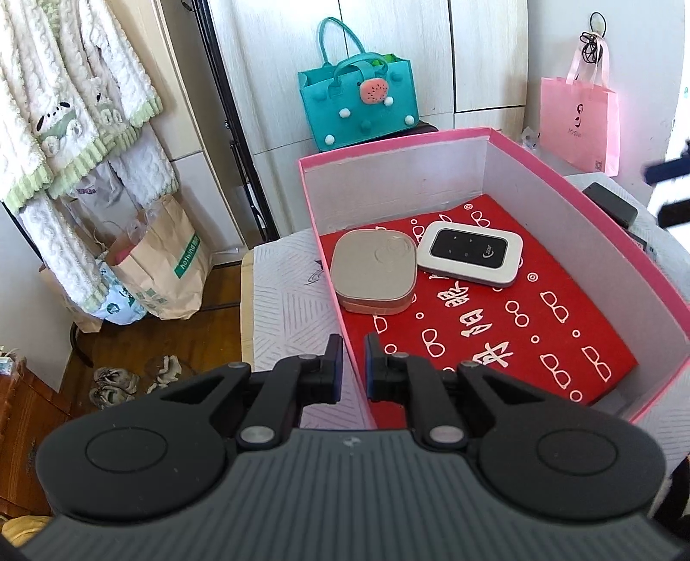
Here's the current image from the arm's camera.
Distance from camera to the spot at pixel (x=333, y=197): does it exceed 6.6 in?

Yep

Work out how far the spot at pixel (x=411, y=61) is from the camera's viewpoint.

0.864 m

